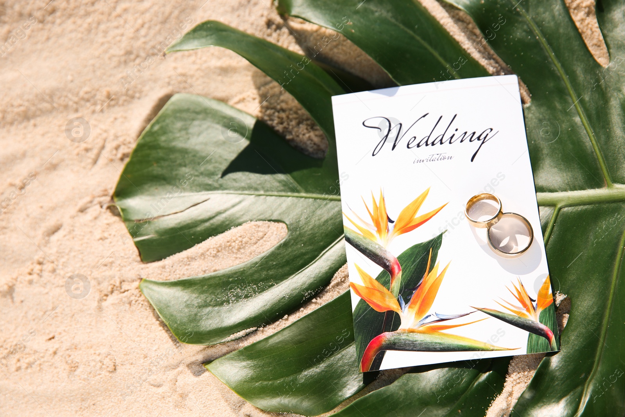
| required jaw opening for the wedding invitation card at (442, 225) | 10 cm |
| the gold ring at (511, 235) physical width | 2 cm |
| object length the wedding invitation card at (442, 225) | 15 cm |
